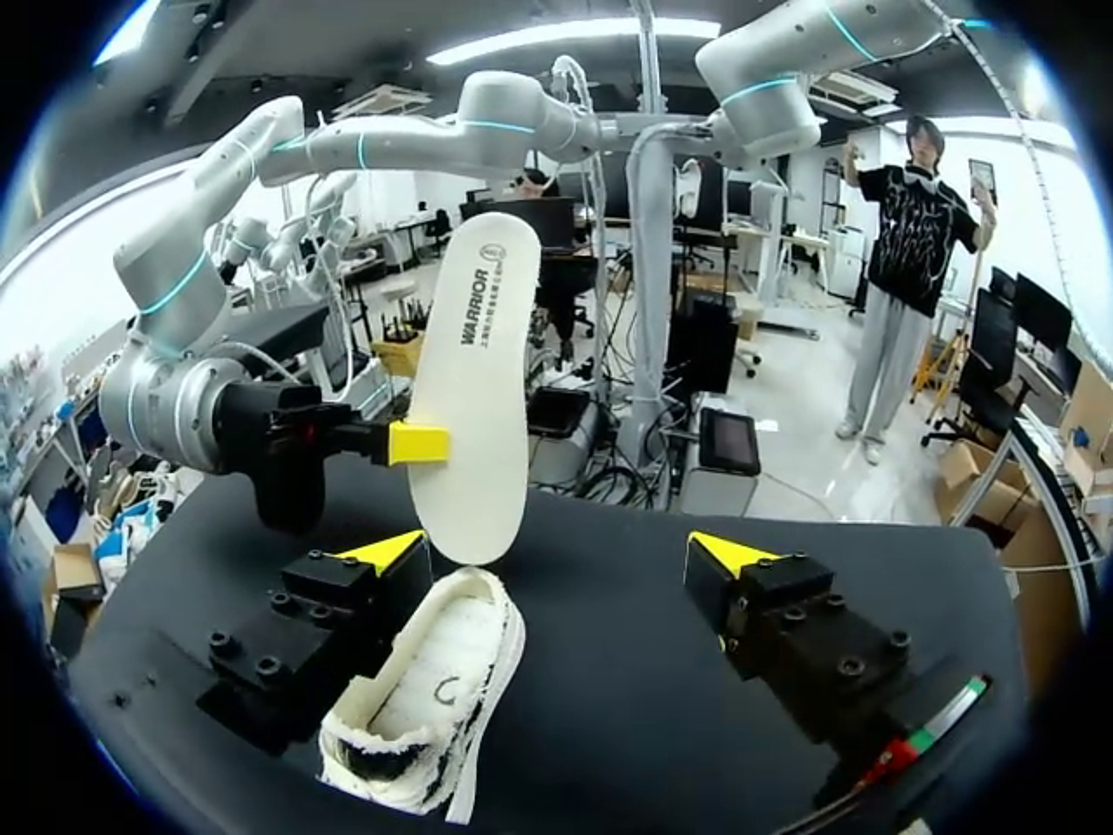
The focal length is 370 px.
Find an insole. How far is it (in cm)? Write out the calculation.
Pixel: (473, 409)
Endpoints: (414, 385), (524, 391)
Apparent size = sqrt((524 - 414)^2 + (391 - 385)^2) = 110 px
Actual size: about 7.3 cm
Distance = focal length * actual size / apparent size = 370 * 7.3 / 110 = 24.6 cm
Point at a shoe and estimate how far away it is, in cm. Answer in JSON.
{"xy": [428, 707], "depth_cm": 18.5}
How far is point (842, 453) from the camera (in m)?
1.48
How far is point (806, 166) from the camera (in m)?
3.36
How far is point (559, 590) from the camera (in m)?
0.28
